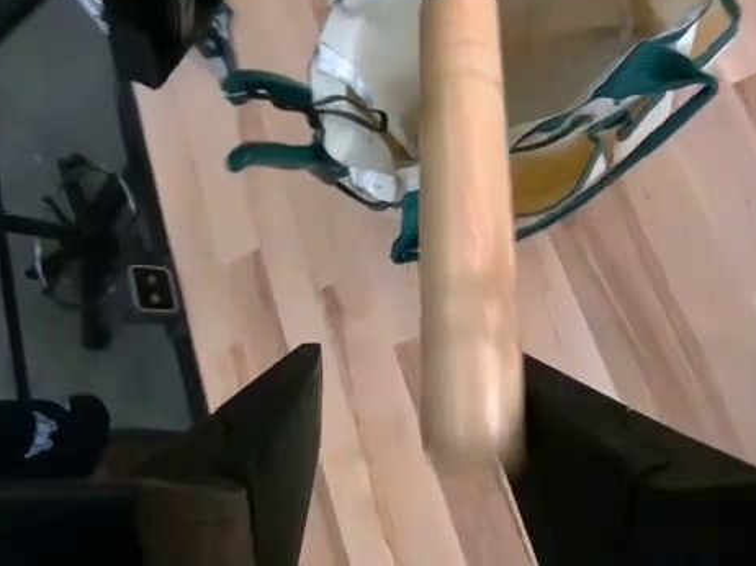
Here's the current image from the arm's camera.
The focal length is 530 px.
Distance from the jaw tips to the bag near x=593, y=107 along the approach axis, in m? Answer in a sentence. Projected onto the approach axis, the distance from the fingertips to the bag near x=593, y=107 comes to 0.140m.
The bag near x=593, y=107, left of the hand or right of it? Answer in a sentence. To center on the bag near x=593, y=107, the arm must translate right.
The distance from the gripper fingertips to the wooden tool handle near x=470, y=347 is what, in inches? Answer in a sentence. Measured from the fingertips, the wooden tool handle near x=470, y=347 is 1.1in away.
